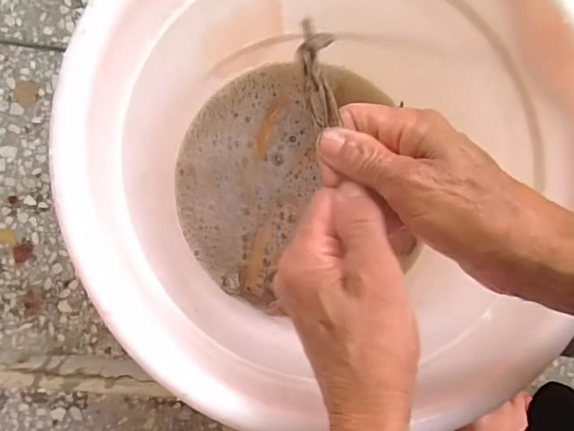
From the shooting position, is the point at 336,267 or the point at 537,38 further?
the point at 537,38

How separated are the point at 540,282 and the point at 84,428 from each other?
40.9 cm

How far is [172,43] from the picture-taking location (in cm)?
34.7

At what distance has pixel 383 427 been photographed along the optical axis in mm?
213

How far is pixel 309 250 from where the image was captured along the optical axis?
24.0 centimetres

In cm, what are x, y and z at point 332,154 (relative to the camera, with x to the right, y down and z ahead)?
(2.4, -3.2, 25.1)

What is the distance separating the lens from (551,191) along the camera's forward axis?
1.127 ft

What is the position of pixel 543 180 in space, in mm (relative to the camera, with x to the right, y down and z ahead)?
(187, -26, 351)

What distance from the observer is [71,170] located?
10.65 inches

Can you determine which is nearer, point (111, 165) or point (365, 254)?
point (365, 254)

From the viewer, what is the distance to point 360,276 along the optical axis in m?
0.22

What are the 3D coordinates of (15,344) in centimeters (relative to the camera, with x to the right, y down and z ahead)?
(-30.5, 14.5, 54.0)

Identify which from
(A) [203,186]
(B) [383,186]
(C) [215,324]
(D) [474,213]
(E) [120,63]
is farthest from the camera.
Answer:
(A) [203,186]

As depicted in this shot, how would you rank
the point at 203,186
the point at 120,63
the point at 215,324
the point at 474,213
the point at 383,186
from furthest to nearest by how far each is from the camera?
the point at 203,186, the point at 215,324, the point at 120,63, the point at 383,186, the point at 474,213

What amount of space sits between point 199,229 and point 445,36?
0.940 ft

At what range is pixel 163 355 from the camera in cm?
27.2

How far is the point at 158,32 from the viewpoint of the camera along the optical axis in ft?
1.07

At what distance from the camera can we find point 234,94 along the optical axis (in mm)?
497

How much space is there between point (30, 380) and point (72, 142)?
29.2 cm

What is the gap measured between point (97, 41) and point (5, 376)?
1.133 feet

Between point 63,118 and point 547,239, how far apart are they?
0.25m

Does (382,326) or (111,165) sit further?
(111,165)

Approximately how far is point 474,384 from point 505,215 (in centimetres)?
13.4
